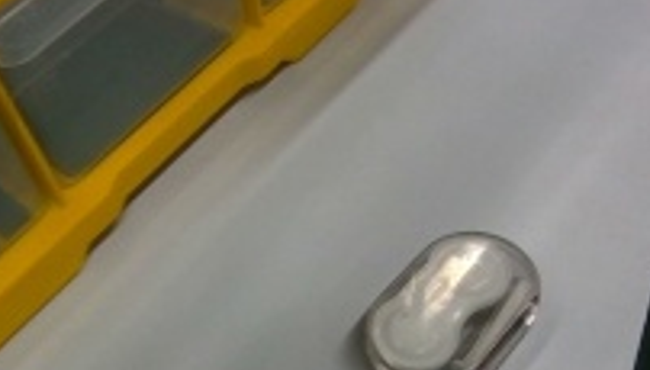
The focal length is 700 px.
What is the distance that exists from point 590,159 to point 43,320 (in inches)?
8.73

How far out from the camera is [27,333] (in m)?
0.252

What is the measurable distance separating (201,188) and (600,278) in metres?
0.155

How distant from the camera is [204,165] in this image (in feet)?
0.992

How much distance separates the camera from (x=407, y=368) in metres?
0.219

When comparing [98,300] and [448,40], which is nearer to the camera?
[98,300]

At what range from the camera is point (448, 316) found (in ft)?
0.750

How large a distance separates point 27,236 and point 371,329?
5.25 inches

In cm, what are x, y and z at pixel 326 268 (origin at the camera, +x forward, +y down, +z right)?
(26.4, 3.2, 0.0)

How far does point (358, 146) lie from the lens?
30.3 cm

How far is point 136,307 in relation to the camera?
257mm

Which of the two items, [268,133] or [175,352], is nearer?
[175,352]

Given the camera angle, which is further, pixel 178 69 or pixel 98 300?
pixel 178 69

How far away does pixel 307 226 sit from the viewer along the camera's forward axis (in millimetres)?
277

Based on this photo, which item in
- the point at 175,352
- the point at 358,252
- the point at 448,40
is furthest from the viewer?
the point at 448,40

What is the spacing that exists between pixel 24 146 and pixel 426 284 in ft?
0.479

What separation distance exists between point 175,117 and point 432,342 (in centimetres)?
14.1

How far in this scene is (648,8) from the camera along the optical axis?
1.129ft

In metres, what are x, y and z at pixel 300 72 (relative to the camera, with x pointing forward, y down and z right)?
(0.336, -0.052, -0.013)

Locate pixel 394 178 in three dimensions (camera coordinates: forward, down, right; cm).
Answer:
(29.0, -0.2, 2.6)

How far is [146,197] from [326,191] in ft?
0.250

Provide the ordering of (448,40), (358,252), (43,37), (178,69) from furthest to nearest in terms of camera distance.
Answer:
(448,40), (178,69), (358,252), (43,37)

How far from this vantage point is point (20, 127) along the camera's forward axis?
8.99 inches
